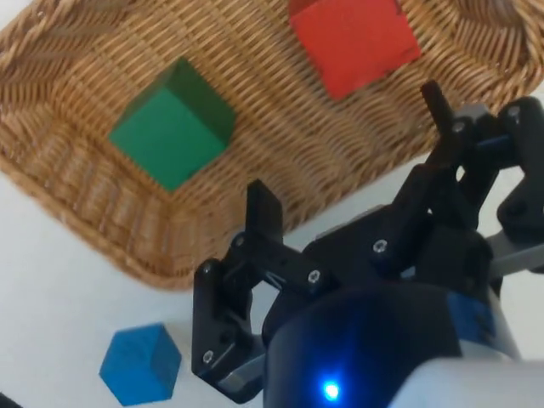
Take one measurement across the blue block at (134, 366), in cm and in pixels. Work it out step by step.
Actual size: about 7.6 cm
Opposite edges: (100, 372), (180, 358)
Size in the image = sqrt((180 - 100)^2 + (372 - 358)^2) = 81 px
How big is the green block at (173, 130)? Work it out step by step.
Actual size: about 6.6 cm
Opposite edges: (137, 164), (214, 92)
Size in the image = sqrt((214 - 137)^2 + (164 - 92)^2) = 105 px
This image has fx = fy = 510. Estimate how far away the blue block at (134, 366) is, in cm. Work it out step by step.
Depth = focal length * actual size / size in the image = 510 * 7.6 / 81 = 47.9 cm
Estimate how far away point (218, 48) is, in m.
0.317
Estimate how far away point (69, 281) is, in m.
0.456
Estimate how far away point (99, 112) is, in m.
0.345
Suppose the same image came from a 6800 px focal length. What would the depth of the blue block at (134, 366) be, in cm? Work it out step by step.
Depth = focal length * actual size / size in the image = 6800 * 7.6 / 81 = 638.0 cm
